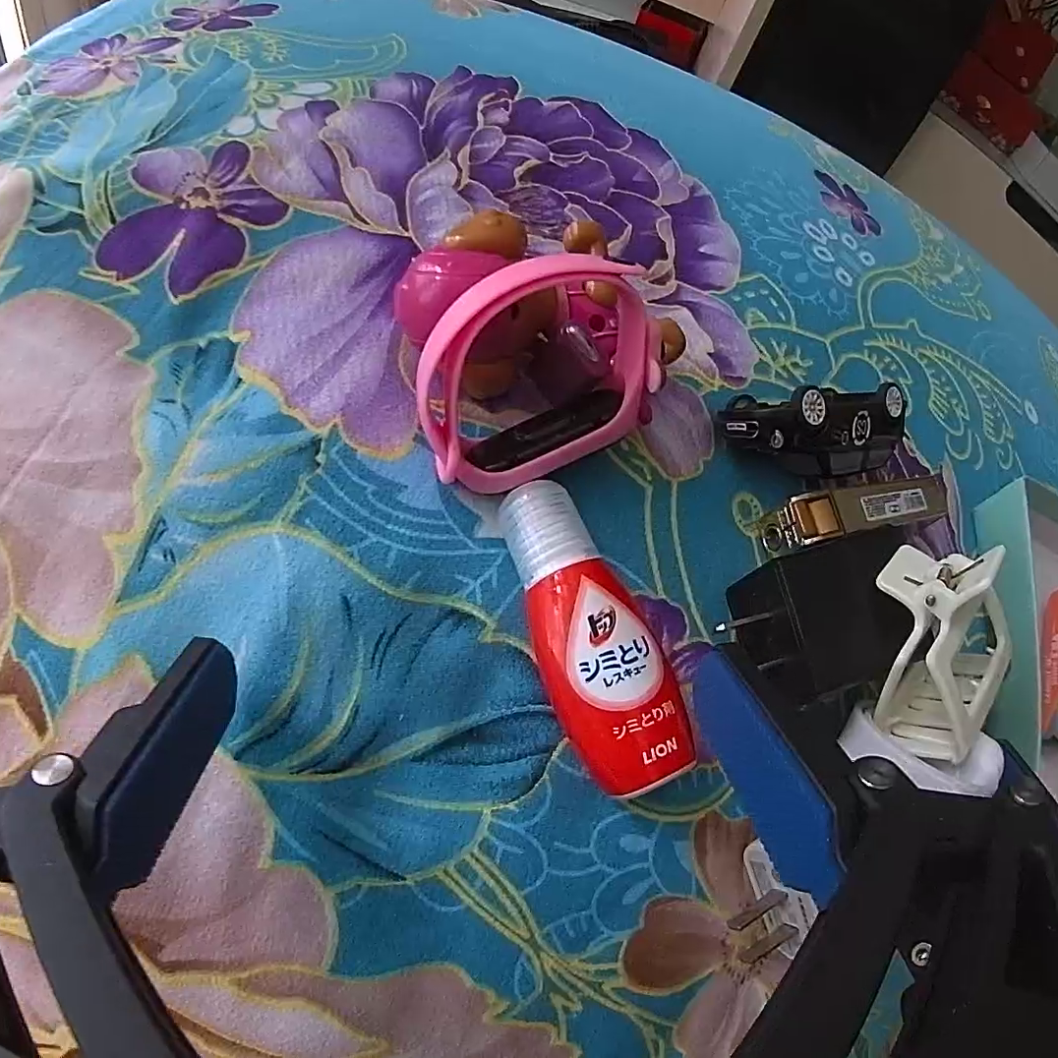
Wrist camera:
Q: Which side of the image would the red bottle move toward on its way to the black toy car, the left or the right?
A: right
Q: Would moving the white clip left or right bring it to the horizontal centre of the image?
A: left
Q: Please state whether the black toy car is down or up from the red bottle in the image frame.
A: up
Q: Quick one: the red bottle wider than 0.051 m?
A: No
Q: To drag the white clip across to the black toy car, does it go up or down in the image?
A: up
